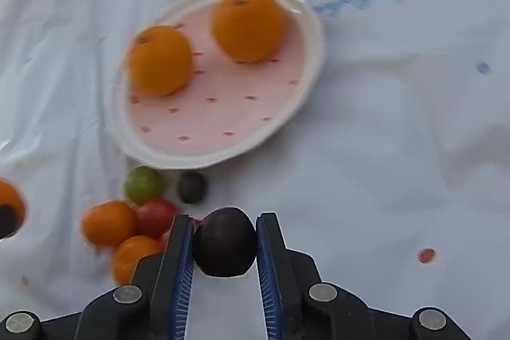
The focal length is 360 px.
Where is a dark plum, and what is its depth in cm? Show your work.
Position in the image: (226, 241)
Edges: (223, 208), (226, 277)
Size in the image = √((226 - 223)² + (277 - 208)²) = 69 px
Physical size ≈ 2.3 cm
Depth = focal length · physical size / size in the image = 360 · 2.3 / 69 = 12.0 cm
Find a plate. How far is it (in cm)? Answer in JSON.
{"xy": [220, 105], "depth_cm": 30.3}
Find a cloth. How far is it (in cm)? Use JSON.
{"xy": [505, 125], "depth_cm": 18.1}
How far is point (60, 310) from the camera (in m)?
0.252
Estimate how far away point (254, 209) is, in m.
0.239
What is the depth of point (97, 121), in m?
0.335
